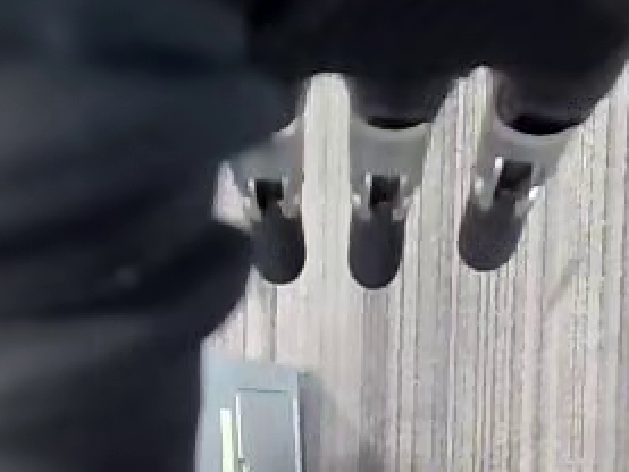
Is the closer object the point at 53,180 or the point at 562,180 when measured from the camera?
the point at 53,180

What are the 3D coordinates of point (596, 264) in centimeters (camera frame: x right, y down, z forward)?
(24.1, 2.3, 58.2)

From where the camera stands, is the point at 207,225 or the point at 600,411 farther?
the point at 600,411

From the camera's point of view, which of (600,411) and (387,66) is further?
(600,411)

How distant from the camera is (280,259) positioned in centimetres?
16.1

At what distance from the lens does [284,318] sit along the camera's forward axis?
0.74 m

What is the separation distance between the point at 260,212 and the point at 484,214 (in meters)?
0.05

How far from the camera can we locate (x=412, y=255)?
2.213 feet

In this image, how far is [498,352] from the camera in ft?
2.00

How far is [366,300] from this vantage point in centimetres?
69.2

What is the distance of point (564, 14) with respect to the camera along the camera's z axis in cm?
7.6

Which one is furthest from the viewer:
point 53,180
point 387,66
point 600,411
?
point 600,411

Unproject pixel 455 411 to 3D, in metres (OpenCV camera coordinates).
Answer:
(0.130, 0.162, 0.617)

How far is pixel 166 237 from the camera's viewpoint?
0.06 m

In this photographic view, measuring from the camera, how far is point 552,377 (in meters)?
0.58

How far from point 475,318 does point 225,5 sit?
60.0 cm

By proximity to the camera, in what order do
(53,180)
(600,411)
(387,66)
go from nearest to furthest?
1. (53,180)
2. (387,66)
3. (600,411)

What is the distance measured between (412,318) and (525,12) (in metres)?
0.60

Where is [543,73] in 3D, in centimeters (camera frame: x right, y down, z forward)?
(2.7, -1.8, 8.4)

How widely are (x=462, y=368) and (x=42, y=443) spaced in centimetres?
60.1

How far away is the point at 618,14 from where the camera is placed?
0.08 meters

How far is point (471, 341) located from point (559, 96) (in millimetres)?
543

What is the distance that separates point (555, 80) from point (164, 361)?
0.196 ft
